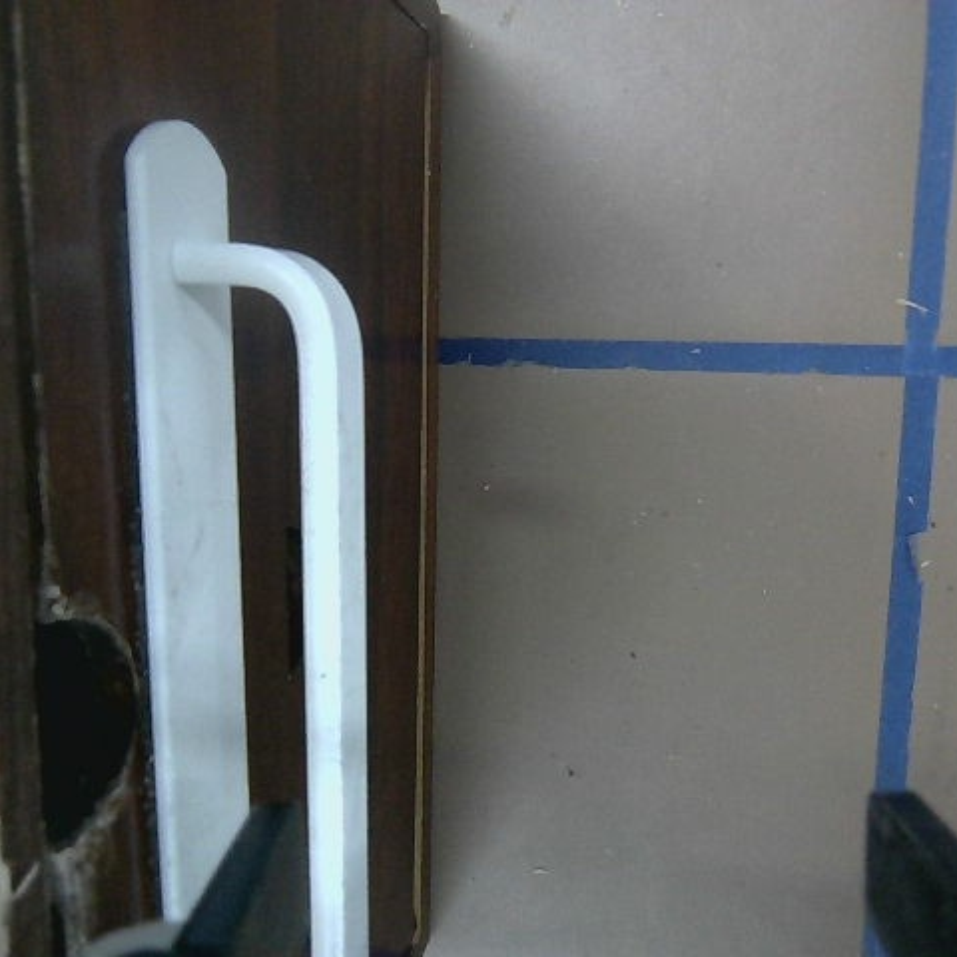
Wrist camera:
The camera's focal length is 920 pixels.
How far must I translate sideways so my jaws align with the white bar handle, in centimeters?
left 7.0 cm
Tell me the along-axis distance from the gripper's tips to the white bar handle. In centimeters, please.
1.4 cm
